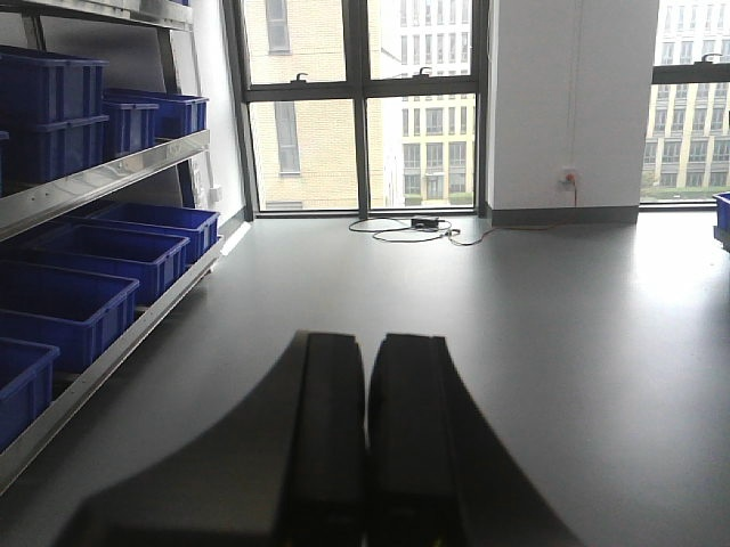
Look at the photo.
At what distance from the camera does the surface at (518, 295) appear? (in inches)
Seen from the camera, the surface at (518, 295) lies at a depth of 92.1 inches.
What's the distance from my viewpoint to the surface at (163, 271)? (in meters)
Seen from the camera, the surface at (163, 271) lies at a depth of 1.985 meters.
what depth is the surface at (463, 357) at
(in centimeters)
The camera sees the surface at (463, 357) at a depth of 189.2 centimeters.
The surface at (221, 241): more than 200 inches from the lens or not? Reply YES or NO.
NO
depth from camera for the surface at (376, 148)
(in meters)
Seen from the camera, the surface at (376, 148) lies at a depth of 3.548 meters.
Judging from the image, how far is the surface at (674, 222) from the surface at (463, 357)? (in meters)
Measured in 3D, the distance from the surface at (674, 222) to the surface at (463, 357) is 1.951 meters.
